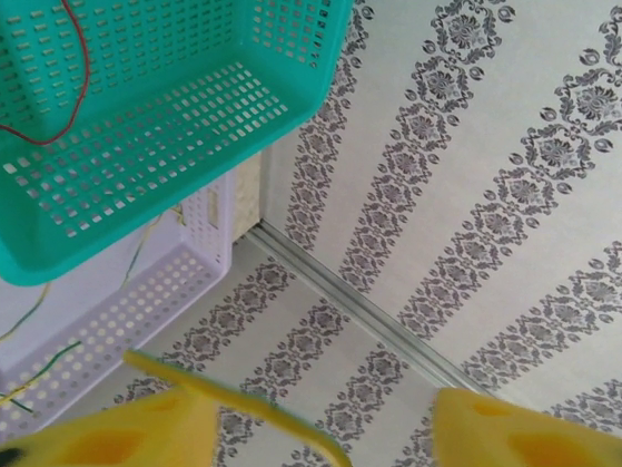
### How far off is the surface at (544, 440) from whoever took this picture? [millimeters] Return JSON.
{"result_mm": 69}

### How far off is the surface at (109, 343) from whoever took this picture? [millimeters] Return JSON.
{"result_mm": 531}

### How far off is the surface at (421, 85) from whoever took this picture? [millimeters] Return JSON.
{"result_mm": 477}

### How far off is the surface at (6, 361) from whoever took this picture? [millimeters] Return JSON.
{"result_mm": 483}

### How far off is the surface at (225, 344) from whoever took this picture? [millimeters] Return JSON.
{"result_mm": 757}

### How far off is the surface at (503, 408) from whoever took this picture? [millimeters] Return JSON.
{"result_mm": 78}

